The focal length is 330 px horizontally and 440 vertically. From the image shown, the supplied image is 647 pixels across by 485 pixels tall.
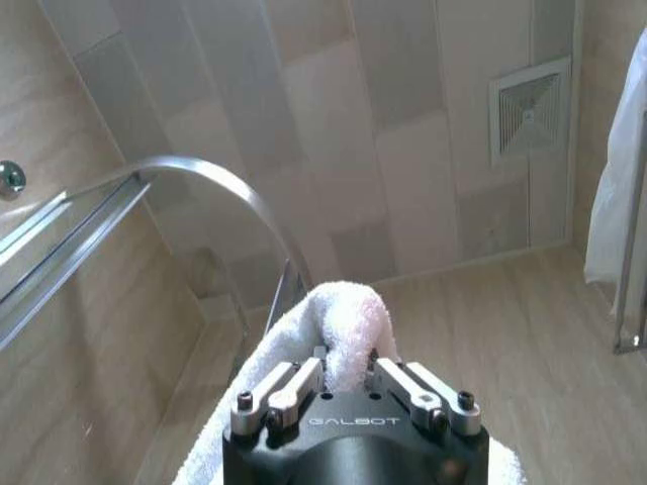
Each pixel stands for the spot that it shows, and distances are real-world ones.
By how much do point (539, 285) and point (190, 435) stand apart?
1643mm

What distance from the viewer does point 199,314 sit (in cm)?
197.5

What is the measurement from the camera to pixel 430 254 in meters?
1.66

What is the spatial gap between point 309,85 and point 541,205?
3.634ft

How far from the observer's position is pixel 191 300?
192.8cm

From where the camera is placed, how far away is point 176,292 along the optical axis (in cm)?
183.8

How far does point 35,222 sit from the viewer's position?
1.24m

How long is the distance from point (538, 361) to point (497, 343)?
0.15 m

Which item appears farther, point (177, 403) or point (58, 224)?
point (177, 403)

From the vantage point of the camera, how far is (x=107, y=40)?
1410mm

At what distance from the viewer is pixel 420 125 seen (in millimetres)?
1397

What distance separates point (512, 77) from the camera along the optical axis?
50.14 inches

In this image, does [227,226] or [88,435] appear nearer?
[88,435]

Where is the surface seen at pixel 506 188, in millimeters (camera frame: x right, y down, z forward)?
(803, -199, 1463)

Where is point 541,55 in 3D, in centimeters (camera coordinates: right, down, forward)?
(80.5, -54.3, 122.9)

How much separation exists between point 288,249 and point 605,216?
37.24 inches

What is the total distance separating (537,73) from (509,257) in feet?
2.12

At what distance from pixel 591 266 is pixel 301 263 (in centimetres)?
91.8

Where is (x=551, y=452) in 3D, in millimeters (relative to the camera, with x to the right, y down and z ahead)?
(708, 484, 1029)

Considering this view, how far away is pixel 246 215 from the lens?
1666mm
